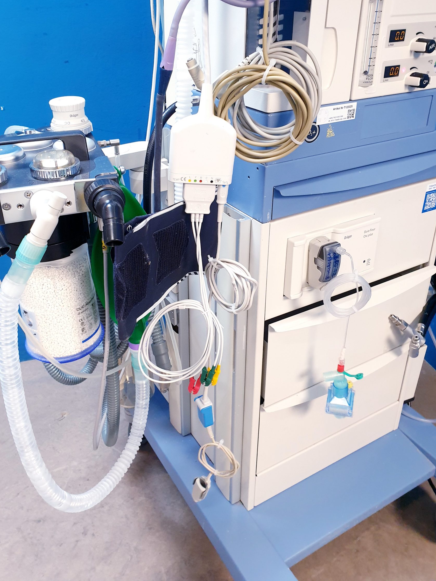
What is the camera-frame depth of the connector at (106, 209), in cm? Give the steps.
Edges: (94, 181), (122, 243)
Actual span across the line of sight ≈ 7.6 cm
Span in the image = √((122 - 94)² + (243 - 181)²) = 68 px
Focal length ≈ 500 px
Distance from the camera = focal length × actual span / span in the image = 500 × 7.6 / 68 = 55.9 cm
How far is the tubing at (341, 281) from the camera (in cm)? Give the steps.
Edges: (340, 247), (340, 317)
Actual span across the line of sight ≈ 10.5 cm
Span in the image = 317 - 247 = 70 px
Distance from the camera = focal length × actual span / span in the image = 500 × 10.5 / 70 = 75.0 cm
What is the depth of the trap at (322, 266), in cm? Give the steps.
Edges: (323, 236), (321, 289)
Actual span across the line of sight ≈ 8.1 cm
Span in the image = √((323 - 321)² + (289 - 236)²) = 53 px
Distance from the camera = focal length × actual span / span in the image = 500 × 8.1 / 53 = 76.4 cm
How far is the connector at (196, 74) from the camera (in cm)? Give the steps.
Edges: (187, 60), (200, 89)
Actual span across the line of sight ≈ 4.3 cm
Span in the image = √((200 - 187)² + (89 - 60)²) = 32 px
Distance from the camera = focal length × actual span / span in the image = 500 × 4.3 / 32 = 67.2 cm
